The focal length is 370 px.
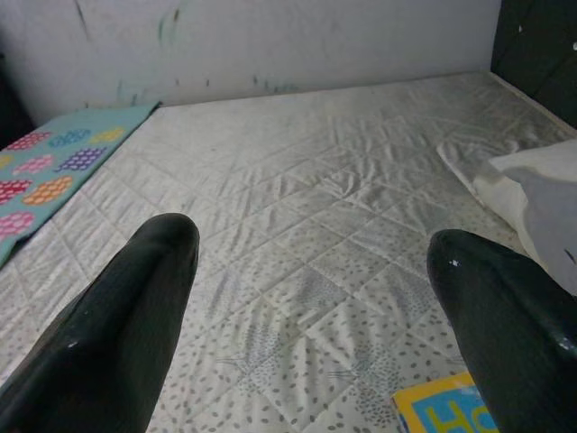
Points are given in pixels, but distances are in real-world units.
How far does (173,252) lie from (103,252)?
2.430 feet

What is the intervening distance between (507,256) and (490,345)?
0.73 inches

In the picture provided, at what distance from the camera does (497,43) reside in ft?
4.001

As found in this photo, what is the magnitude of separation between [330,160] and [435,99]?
0.477m

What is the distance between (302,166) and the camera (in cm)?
91.3

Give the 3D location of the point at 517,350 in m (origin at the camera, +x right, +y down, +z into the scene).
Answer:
(0.041, 0.024, 0.066)

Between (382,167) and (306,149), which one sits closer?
(382,167)

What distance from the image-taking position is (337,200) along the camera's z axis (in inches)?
30.48

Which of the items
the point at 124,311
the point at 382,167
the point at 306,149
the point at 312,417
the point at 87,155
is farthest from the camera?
the point at 87,155

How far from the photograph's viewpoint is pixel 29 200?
952 mm

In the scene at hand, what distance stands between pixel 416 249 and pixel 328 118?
628 millimetres

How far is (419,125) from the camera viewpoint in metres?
1.020

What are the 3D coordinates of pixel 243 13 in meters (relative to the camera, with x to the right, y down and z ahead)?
(-0.167, -0.706, 1.275)

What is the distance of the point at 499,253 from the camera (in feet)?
0.259

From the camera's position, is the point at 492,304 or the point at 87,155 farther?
the point at 87,155

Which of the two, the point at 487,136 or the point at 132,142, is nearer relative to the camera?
the point at 487,136

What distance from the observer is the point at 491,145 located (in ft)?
2.904

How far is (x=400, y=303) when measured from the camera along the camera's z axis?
541mm

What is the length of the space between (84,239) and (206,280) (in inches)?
13.30

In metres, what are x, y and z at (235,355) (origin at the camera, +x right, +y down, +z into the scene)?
(-0.077, 0.188, 0.501)

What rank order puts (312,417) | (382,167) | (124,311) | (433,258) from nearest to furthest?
1. (124,311)
2. (433,258)
3. (312,417)
4. (382,167)

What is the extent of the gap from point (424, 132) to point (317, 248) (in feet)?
1.737

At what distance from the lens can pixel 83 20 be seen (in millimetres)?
1326
